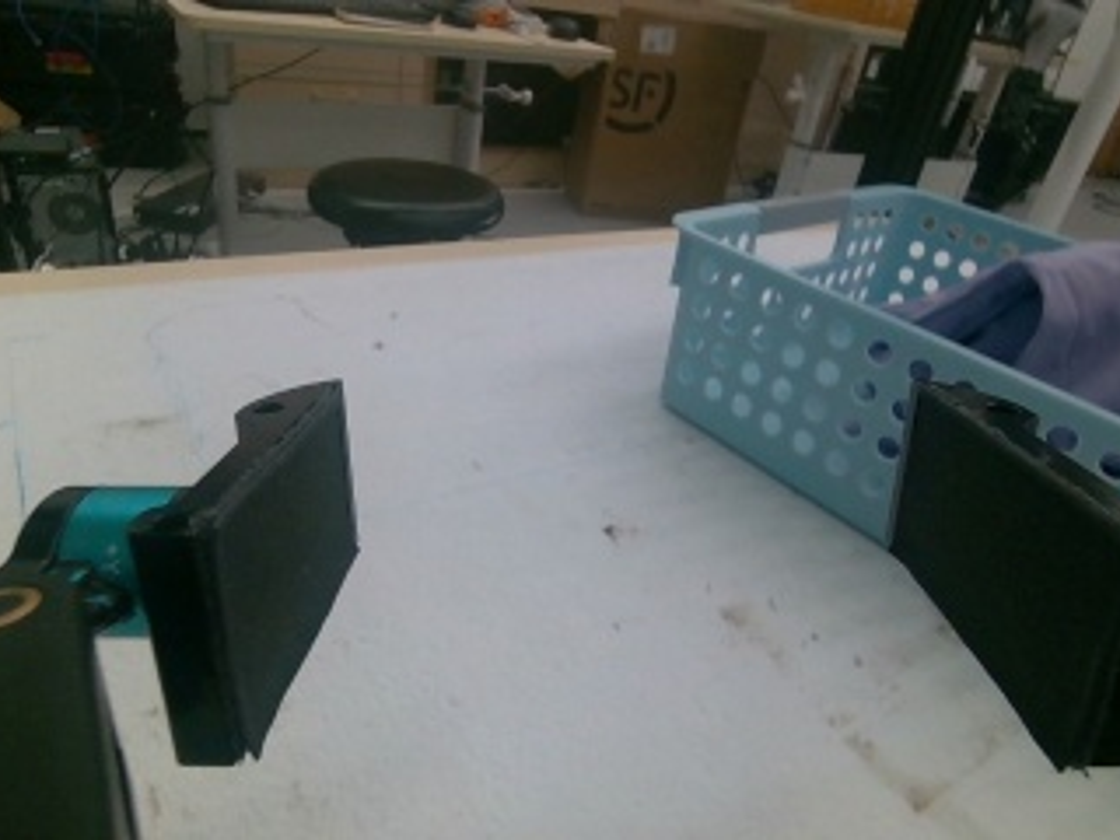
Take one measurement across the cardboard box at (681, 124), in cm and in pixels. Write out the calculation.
Physical size ≈ 55.2 cm
Edges: (585, 100), (738, 139)
Size in pixels = √((738 - 585)² + (139 - 100)²) = 158 px
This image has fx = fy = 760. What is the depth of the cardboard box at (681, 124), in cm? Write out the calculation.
Depth = focal length × physical size / size in pixels = 760 × 55.2 / 158 = 265.5 cm
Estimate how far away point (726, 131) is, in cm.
260.7
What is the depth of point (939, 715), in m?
0.218
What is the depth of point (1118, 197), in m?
3.408
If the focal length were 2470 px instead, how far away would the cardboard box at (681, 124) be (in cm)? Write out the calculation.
Depth = focal length × physical size / size in pixels = 2470 × 55.2 / 158 = 862.9 cm
